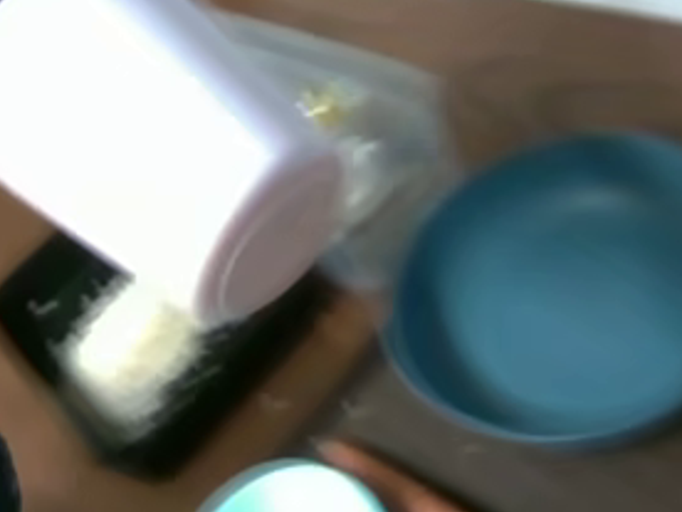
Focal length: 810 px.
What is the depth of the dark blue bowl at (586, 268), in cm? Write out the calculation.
True size ≈ 18.7 cm
Edge pixels: (533, 442), (635, 134)
Apparent size = √((635 - 533)² + (442 - 134)²) = 324 px
Depth = focal length × true size / apparent size = 810 × 18.7 / 324 = 46.8 cm
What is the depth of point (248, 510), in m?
0.422
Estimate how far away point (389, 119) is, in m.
0.571
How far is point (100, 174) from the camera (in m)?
0.214
